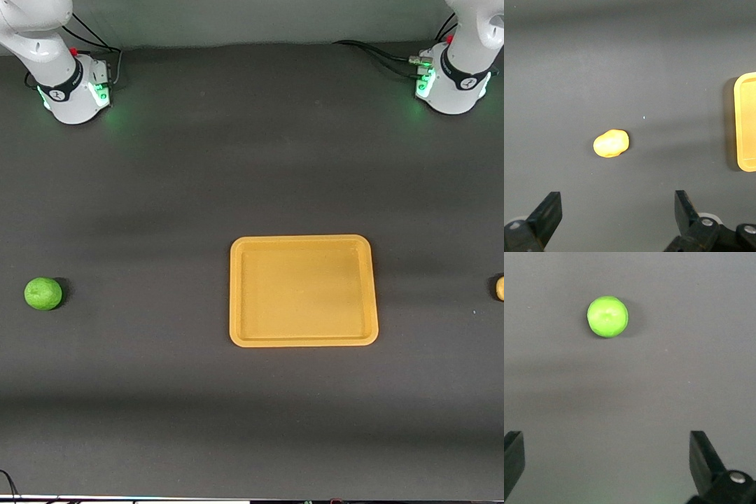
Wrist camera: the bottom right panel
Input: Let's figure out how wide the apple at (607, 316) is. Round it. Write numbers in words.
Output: eight centimetres
